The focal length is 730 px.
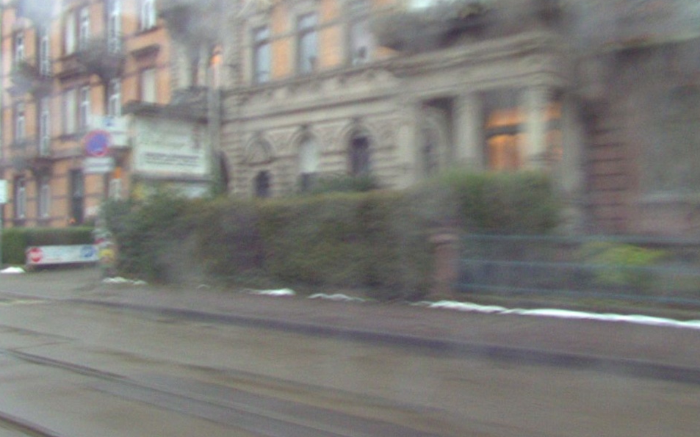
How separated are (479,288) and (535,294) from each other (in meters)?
0.97

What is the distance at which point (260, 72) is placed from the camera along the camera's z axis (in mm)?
25632

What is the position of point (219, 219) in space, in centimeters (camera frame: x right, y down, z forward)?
(-294, 2, 1641)

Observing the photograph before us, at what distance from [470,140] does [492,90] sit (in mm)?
1213

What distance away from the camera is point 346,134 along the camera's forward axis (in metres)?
22.1

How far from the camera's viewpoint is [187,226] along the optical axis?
56.4ft

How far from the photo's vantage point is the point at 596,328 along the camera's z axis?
1017cm

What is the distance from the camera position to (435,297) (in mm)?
12667

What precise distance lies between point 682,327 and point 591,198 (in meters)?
7.33

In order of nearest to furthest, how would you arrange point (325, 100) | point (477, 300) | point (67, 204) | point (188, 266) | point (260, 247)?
1. point (477, 300)
2. point (260, 247)
3. point (188, 266)
4. point (325, 100)
5. point (67, 204)

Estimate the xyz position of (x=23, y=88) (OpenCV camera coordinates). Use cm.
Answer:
(-1563, -604, 3494)

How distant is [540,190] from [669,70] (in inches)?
155

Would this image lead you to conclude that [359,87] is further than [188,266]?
Yes

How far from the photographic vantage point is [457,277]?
12.7 meters

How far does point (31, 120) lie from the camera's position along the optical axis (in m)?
35.7

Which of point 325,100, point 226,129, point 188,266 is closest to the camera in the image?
point 188,266

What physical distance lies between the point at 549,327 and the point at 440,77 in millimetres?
8580

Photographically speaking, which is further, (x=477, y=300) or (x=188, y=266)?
(x=188, y=266)

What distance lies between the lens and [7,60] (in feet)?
123

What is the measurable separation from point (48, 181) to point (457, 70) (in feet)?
81.0

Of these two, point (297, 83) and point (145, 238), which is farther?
point (297, 83)

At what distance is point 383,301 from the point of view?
1341 centimetres

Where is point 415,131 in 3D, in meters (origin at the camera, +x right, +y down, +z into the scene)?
(1.61, -2.09, 18.08)
